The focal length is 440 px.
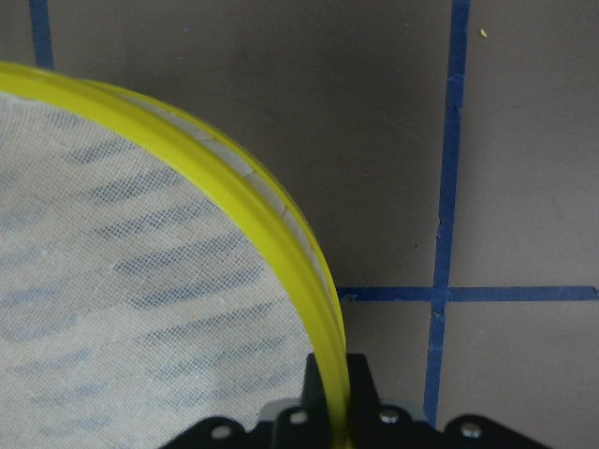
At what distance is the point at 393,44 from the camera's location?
9.81 inches

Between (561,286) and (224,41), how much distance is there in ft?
0.857

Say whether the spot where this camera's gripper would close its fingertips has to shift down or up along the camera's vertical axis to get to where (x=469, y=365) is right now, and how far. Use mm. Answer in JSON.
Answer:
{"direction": "down", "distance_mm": 38}

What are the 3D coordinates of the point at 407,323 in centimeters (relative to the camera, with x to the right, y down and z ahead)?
(7.0, 6.5, 28.9)

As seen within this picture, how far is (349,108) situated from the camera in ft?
0.843

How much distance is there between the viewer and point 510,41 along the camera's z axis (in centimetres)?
25.0

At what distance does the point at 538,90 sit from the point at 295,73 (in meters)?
0.144

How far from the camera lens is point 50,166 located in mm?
142

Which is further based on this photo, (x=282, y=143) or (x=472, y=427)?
(x=282, y=143)

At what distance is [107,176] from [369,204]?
0.166m

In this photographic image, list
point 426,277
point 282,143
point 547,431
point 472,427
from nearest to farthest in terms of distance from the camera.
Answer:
1. point 472,427
2. point 282,143
3. point 426,277
4. point 547,431

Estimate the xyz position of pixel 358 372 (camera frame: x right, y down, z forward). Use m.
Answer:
(0.019, 0.048, 0.141)

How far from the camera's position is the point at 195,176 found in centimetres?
11.4

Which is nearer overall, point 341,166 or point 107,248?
point 107,248

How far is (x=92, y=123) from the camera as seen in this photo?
0.137 meters

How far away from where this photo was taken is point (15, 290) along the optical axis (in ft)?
0.512

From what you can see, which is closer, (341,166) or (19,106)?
(19,106)

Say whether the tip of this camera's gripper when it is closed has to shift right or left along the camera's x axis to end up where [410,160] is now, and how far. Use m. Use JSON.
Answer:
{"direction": "right", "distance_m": 0.054}

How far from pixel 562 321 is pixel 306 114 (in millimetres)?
218

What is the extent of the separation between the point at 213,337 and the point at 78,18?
202 millimetres

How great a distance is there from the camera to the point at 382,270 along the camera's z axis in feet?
0.919

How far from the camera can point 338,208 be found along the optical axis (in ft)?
0.887

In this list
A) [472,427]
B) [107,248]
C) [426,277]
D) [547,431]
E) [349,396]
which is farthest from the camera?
[547,431]

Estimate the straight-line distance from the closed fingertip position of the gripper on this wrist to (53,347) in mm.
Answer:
105

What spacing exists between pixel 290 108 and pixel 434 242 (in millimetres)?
123

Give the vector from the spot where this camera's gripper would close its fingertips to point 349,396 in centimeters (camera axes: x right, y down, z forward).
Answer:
(0.2, -0.7, -3.3)

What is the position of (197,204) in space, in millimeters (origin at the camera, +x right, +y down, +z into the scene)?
(-34, -7, 144)
